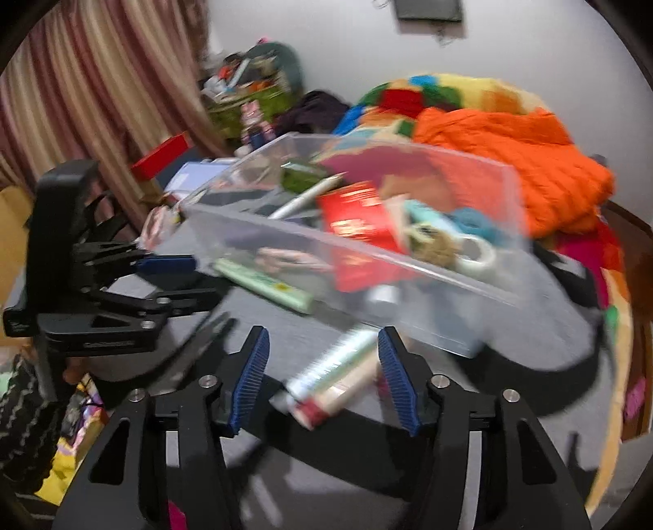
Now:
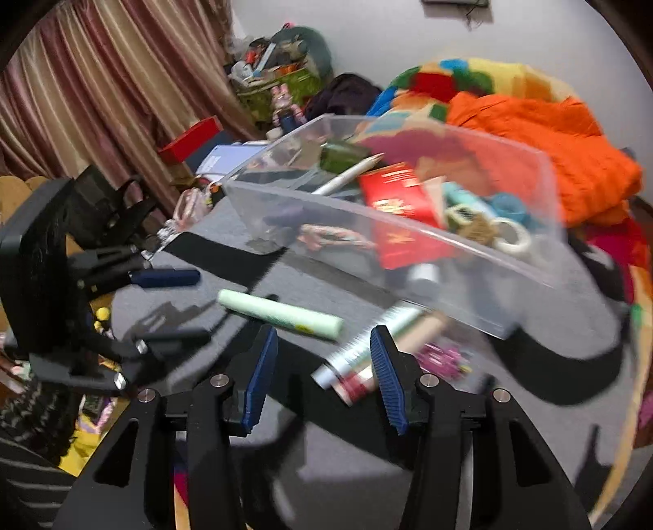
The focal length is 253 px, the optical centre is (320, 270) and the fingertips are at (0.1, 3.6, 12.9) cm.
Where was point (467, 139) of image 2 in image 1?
[432, 155]
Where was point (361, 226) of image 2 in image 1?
[318, 249]
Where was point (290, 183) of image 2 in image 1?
[250, 204]
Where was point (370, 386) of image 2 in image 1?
[331, 410]
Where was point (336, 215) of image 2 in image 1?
[292, 238]
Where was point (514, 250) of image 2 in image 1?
[477, 267]
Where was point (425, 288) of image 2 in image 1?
[385, 309]
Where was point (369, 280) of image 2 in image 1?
[328, 302]
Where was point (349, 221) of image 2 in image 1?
[306, 244]
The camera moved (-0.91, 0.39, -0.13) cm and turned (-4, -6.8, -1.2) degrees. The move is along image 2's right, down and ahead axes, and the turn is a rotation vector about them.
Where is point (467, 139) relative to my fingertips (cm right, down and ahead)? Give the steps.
Same point in image 1: (432, 155)
Lens distortion: too large to triangulate
Depth: about 18.3 cm
Right of the camera: about 13.7 cm
Down from the camera: about -12.3 cm
From the fingertips = (right, down, depth) - fingertips = (13.7, -12.3, 18.3) - (0.1, 3.6, 12.9) = (13.6, -15.9, 5.4) cm
Would the fingertips close on that exact spot? no
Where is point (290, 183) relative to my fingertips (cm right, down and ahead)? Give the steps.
Same point in image 1: (250, 204)
Lens distortion: small
Corrected for the turn = (250, 204) rotated by (4, 6.8, 1.2) degrees = (282, 186)
Parallax in x = 282 - 290 = -8 px, too small to triangulate
Depth: about 26.8 cm
Right of the camera: about -3.3 cm
Down from the camera: about -9.7 cm
From the fingertips = (right, down, depth) - fingertips = (-3.3, -9.7, 26.8) - (0.1, 3.6, 12.9) = (-3.4, -13.3, 13.9) cm
Would the fingertips close on that exact spot? no
